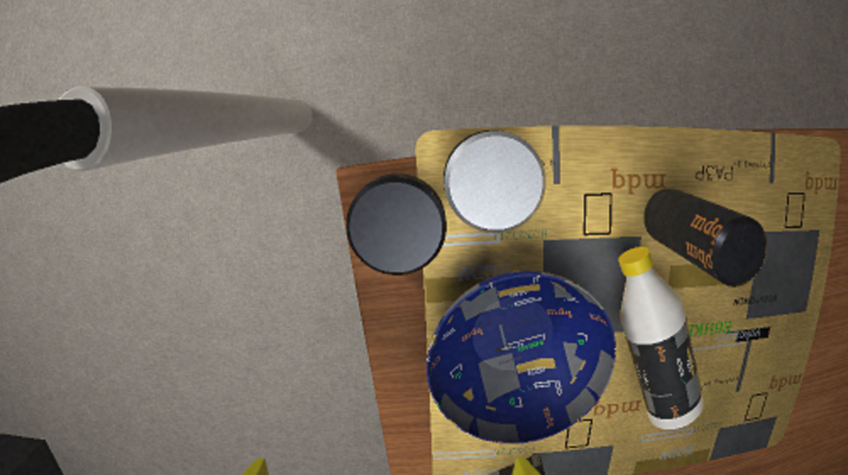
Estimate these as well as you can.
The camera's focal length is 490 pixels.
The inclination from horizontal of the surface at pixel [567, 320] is 42°.
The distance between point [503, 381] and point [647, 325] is 152 mm.
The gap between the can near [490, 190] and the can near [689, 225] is 107 mm.
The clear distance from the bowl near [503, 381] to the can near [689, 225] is 80 mm.
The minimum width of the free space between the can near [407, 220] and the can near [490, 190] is 6 mm.
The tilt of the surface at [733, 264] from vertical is 90°.
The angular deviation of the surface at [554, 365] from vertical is 49°.
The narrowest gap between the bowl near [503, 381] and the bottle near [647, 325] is 25 mm.
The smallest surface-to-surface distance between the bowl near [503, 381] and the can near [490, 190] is 34 mm.
